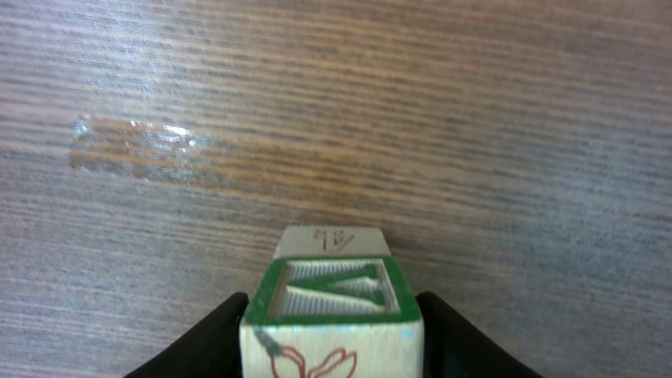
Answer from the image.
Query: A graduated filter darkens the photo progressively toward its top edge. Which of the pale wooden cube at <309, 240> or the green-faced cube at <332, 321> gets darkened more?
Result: the pale wooden cube
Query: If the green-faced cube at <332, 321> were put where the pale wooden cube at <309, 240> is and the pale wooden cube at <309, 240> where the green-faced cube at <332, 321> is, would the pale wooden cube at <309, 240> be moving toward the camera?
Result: yes
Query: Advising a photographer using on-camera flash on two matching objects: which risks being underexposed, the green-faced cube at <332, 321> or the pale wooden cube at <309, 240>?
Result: the pale wooden cube
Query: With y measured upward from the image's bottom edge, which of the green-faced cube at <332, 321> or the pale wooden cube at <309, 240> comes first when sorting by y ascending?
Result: the green-faced cube
